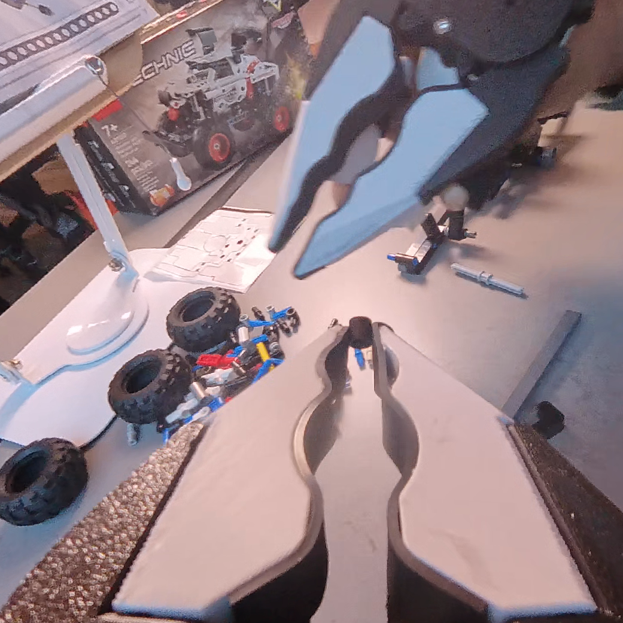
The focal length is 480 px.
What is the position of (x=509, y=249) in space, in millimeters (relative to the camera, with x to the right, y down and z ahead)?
(140, -41, 331)

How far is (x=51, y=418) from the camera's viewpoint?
37.7 centimetres

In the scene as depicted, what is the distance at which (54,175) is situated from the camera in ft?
8.138

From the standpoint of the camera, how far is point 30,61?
346mm

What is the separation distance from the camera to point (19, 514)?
0.952 ft

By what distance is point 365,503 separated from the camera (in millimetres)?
230

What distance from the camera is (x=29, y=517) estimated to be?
0.291 metres

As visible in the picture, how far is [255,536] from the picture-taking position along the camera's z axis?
7.1cm

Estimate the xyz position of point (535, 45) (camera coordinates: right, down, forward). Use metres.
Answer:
(0.084, -0.095, 0.184)

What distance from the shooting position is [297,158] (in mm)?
223

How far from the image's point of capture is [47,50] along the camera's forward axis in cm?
35.7

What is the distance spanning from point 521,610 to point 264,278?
0.375 meters

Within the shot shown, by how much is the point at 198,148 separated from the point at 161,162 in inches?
1.76

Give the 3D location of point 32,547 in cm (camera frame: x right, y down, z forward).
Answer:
(-16.5, 14.4, 29.2)
